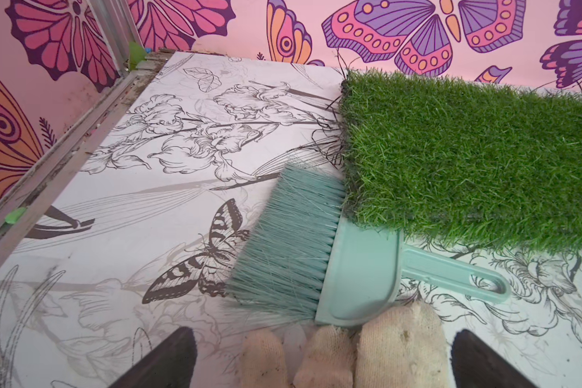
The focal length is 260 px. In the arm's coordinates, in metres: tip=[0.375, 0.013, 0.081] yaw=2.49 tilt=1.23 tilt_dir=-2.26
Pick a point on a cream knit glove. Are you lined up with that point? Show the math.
Cream knit glove: pixel (323, 381)
Where the gripper would land, going straight down: (315, 376)
Error right in the image ~ 0.004 m
Error up in the image ~ -0.002 m
Image right, in the arm's axes = (cos(yaw), sin(yaw)) = (cos(2.49), sin(2.49)) = (-0.795, 0.606)
Image up, in the arm's axes = (-sin(yaw), cos(yaw)) = (-0.606, -0.795)
Move = error right * image right + error up * image up = 0.004 * (-0.795, 0.606) + (-0.002) * (-0.606, -0.795) = (-0.002, 0.004) m
New position = tip + move = (0.375, 0.013) + (-0.002, 0.004) = (0.373, 0.017) m
Distance to move = sqrt((-0.002)**2 + 0.004**2) = 0.004 m
Lined up (within 0.02 m)? 0.004 < 0.02, so yes
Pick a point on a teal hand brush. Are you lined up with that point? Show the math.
Teal hand brush: pixel (320, 268)
Where the gripper would land, going straight down: (315, 376)
Error right in the image ~ 0.003 m
Error up in the image ~ 0.064 m
Image right, in the arm's axes = (cos(yaw), sin(yaw)) = (cos(2.49), sin(2.49)) = (-0.795, 0.606)
Image up, in the arm's axes = (-sin(yaw), cos(yaw)) = (-0.606, -0.795)
Move = error right * image right + error up * image up = 0.003 * (-0.795, 0.606) + 0.064 * (-0.606, -0.795) = (-0.041, -0.049) m
New position = tip + move = (0.375, 0.013) + (-0.041, -0.049) = (0.334, -0.036) m
Distance to move = sqrt((-0.041)**2 + (-0.049)**2) = 0.064 m
Lined up (within 0.02 m)? 0.064 >= 0.02, so no
